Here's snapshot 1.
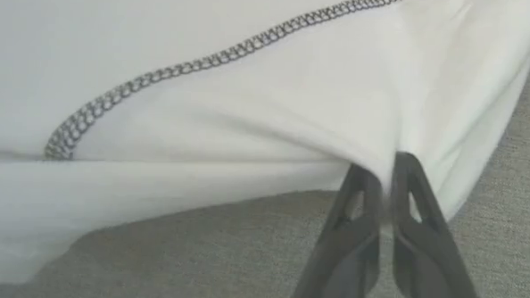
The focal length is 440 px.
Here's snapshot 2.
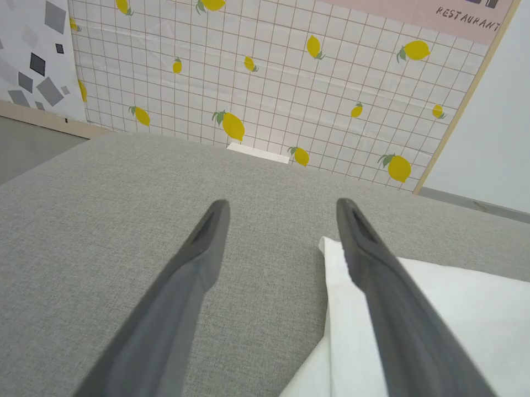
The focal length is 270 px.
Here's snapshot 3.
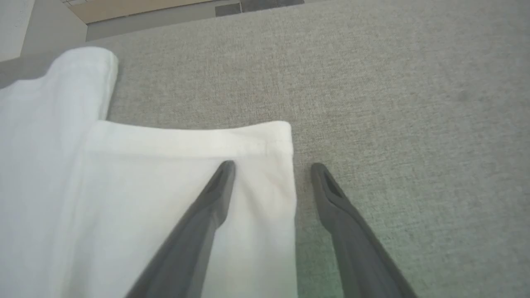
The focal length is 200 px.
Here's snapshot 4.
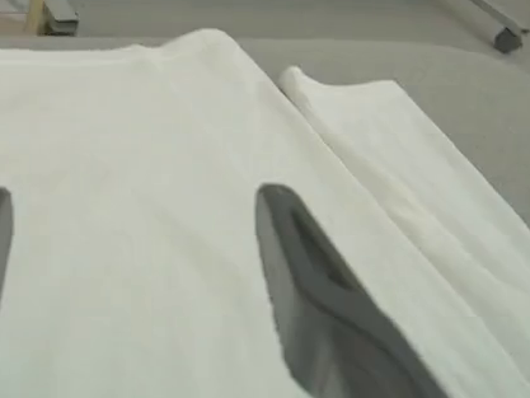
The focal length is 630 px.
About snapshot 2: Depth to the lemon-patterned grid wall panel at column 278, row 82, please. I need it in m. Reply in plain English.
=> The estimated depth of the lemon-patterned grid wall panel at column 278, row 82 from the camera is 0.835 metres.
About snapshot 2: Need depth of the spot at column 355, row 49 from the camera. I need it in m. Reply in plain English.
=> Seen from the camera, the spot at column 355, row 49 lies at a depth of 0.747 metres.
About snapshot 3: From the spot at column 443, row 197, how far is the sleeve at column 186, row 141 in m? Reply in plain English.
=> The spot at column 443, row 197 and the sleeve at column 186, row 141 sit about 0.132 metres from each other.
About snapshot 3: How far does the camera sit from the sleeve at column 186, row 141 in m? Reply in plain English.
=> The depth of the sleeve at column 186, row 141 is 0.117 metres.
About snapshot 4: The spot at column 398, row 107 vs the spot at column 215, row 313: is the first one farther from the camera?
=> yes
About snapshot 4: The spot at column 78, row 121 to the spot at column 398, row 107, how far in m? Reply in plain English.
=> The estimated distance from the spot at column 398, row 107 to the spot at column 78, row 121 is 0.225 metres.
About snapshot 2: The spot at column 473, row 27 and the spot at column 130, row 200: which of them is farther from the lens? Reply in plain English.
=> Seen from the camera, of the spot at column 473, row 27 and the spot at column 130, row 200 the further one is the spot at column 473, row 27.
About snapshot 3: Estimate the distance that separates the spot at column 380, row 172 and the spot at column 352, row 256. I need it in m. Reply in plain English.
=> The Euclidean distance from the spot at column 380, row 172 to the spot at column 352, row 256 measures 0.053 metres.
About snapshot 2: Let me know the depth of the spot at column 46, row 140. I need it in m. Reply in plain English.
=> The z-distance from the camera to the spot at column 46, row 140 is 1.046 metres.
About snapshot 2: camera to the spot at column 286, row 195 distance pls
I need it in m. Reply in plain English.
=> The image puts the spot at column 286, row 195 at a depth of 0.363 metres.
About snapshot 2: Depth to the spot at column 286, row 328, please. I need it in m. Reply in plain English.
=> Seen from the camera, the spot at column 286, row 328 lies at a depth of 0.210 metres.
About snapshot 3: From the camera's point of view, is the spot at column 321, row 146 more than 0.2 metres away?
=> no
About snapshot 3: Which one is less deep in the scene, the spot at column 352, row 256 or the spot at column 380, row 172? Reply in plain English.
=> Between the spot at column 380, row 172 and the spot at column 352, row 256, the nearer to the camera turns out to be the spot at column 352, row 256.
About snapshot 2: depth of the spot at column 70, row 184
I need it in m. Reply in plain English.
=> The distance between the camera and the spot at column 70, row 184 comes out to 0.312 metres.
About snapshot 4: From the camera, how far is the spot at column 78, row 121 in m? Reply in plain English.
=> The camera sees the spot at column 78, row 121 at a depth of 0.288 metres.
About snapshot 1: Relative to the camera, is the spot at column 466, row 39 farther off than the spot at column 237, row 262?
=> no
